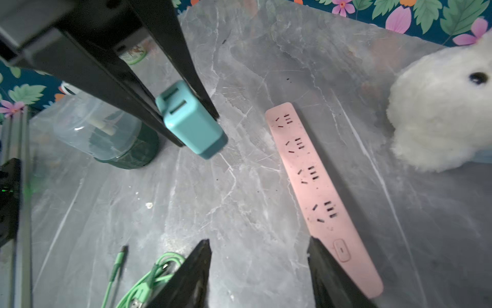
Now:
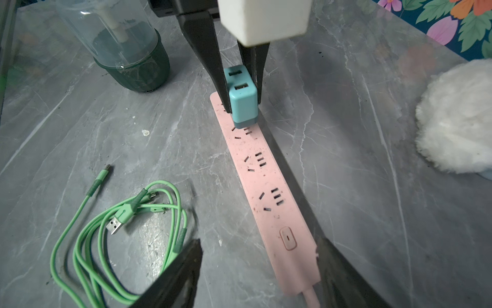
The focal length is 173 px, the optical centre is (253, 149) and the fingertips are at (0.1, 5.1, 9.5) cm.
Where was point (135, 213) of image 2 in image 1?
[152, 288]
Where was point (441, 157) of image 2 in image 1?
[418, 160]
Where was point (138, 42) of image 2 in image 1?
[124, 132]
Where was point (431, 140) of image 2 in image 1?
[404, 146]
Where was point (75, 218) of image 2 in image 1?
[104, 305]
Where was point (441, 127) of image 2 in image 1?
[410, 130]
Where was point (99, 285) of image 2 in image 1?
out of view
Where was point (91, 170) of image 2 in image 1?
[110, 255]
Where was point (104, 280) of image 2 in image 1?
out of view
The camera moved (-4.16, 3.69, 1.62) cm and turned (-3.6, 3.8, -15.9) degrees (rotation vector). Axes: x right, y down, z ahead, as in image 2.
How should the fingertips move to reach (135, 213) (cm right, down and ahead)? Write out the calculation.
In image 1: (152, 288)
Lens distortion: small, but non-square pixels can throw off triangulation
Estimated depth ≈ 18.9 cm
Right of the camera ≈ -13.1 cm
Down from the camera ≈ 6.5 cm
From the fingertips = (right, down, depth) - fingertips = (-13.1, 6.5, 18.9) - (0.1, 5.1, 9.5) = (-13.2, 1.4, 9.4) cm
Is that point where the fingertips would close? no
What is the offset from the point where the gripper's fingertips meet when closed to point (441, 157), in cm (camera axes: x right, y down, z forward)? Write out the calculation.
In image 1: (418, 160)
Lens distortion: small
With the camera's turn undone = (418, 160) rotated by (3.6, -3.8, 15.9) degrees = (389, 189)
Parallax in x = 389 - 441 = -52 px
Pixels from centre = 389 - 253 = 136 px
Depth = (focal length * move right - pixels from centre * move ahead) / parallax = (173 * (-4.16) - 136 * 1.62) / (-52) = (-719.68 - 220.32) / (-52) = -940 / (-52) = 18.1 cm
Right of the camera = (x - centre x) * depth / focal length = (441 - 253) * 18.1 / 173 = 19.7 cm
Down from the camera = (y - centre y) * depth / focal length = (157 - 149) * 18.1 / 173 = 0.8 cm
From the fingertips = (right, down, depth) - fingertips = (19.7, 0.8, 18.1) - (0.1, 5.1, 9.5) = (19.6, -4.3, 8.6) cm
Is that point where the fingertips would close? no
